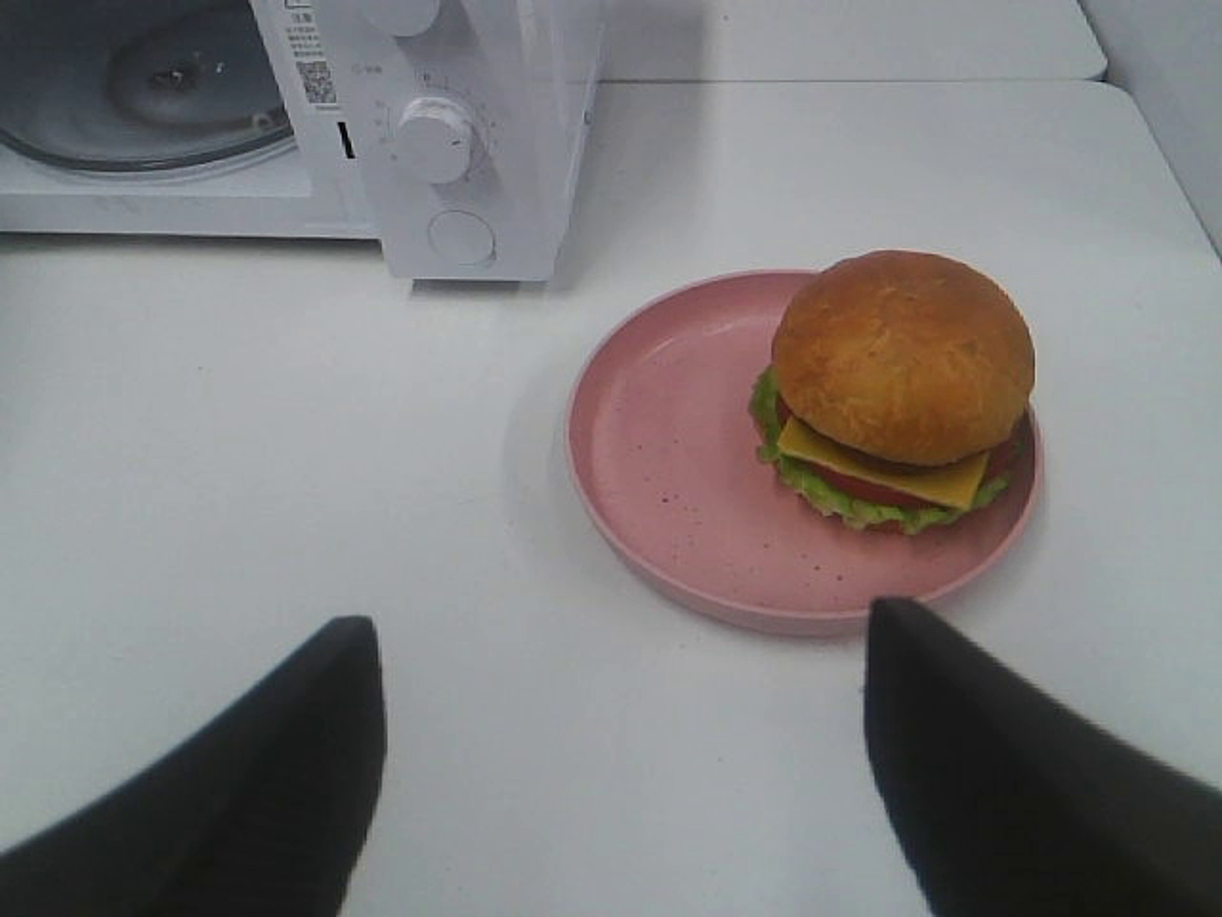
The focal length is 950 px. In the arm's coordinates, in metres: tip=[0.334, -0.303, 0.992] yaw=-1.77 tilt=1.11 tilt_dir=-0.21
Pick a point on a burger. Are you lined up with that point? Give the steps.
Burger: pixel (898, 383)
Where the gripper would land if lowered vertically: below the picture
Error right in the picture ≈ 0.113 m
Error up in the picture ≈ 0.209 m
Picture right, in the arm's axes = (cos(yaw), sin(yaw)) = (cos(-1.77), sin(-1.77)) = (-0.198, -0.980)
Picture up, in the arm's axes = (-sin(yaw), cos(yaw)) = (0.980, -0.198)
Move = error right × picture right + error up × picture up = 0.113 × (-0.198, -0.980) + 0.209 × (0.980, -0.198) = (0.182, -0.152) m
New position = tip + move = (0.334, -0.303) + (0.182, -0.152) = (0.516, -0.455) m
Length of the move = √(0.182² + (-0.152)²) = 0.237 m
Lined up (within 0.02 m)? 0.237 ≥ 0.02, so no
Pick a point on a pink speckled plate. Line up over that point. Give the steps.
Pink speckled plate: pixel (669, 461)
Where the gripper would land if lowered vertically: below the picture
Error right in the picture ≈ 0.034 m
Error up in the picture ≈ 0.246 m
Picture right, in the arm's axes = (cos(yaw), sin(yaw)) = (cos(-1.77), sin(-1.77)) = (-0.198, -0.980)
Picture up, in the arm's axes = (-sin(yaw), cos(yaw)) = (0.980, -0.198)
Move = error right × picture right + error up × picture up = 0.034 × (-0.198, -0.980) + 0.246 × (0.980, -0.198) = (0.234, -0.082) m
New position = tip + move = (0.334, -0.303) + (0.234, -0.082) = (0.568, -0.385) m
Length of the move = √(0.234² + (-0.082)²) = 0.248 m
Lined up before moving (within 0.02 m)? 0.248 ≥ 0.02, so no
